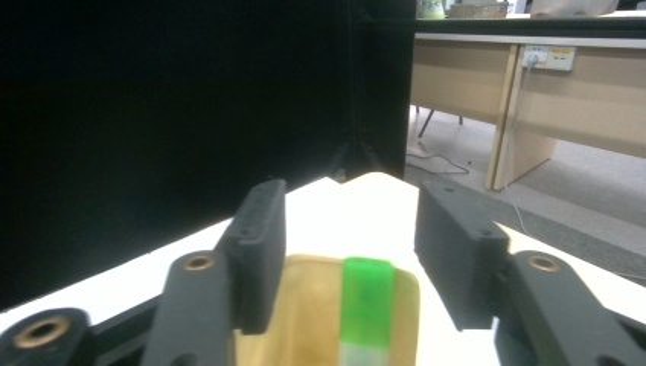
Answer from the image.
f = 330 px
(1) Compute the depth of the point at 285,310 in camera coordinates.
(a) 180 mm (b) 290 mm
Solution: (a)
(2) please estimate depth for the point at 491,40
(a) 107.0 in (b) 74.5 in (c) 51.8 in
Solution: (c)
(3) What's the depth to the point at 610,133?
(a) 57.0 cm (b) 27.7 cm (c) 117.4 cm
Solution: (c)
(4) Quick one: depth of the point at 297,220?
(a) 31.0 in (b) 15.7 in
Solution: (b)
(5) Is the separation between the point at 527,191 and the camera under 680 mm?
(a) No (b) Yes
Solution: (a)
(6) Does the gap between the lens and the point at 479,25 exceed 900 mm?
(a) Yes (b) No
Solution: (a)
